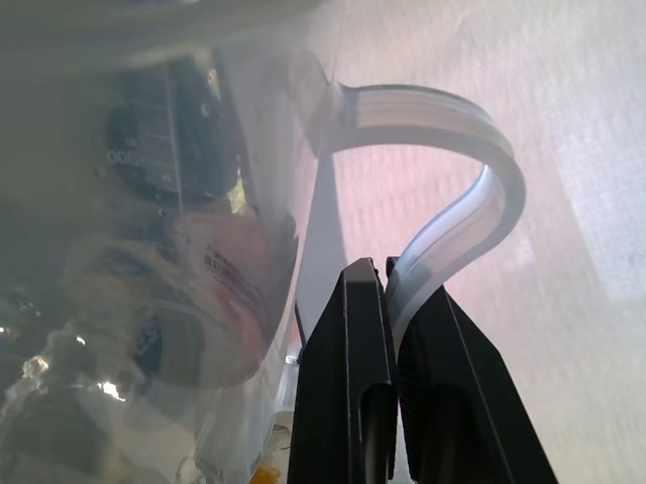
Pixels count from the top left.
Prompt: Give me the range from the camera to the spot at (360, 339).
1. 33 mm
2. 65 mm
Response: 2

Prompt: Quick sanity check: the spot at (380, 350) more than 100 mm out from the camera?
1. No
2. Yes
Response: 1

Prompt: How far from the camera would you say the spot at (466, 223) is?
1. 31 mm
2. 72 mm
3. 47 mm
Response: 2

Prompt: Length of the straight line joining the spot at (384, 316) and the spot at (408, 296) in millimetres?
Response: 8 mm.

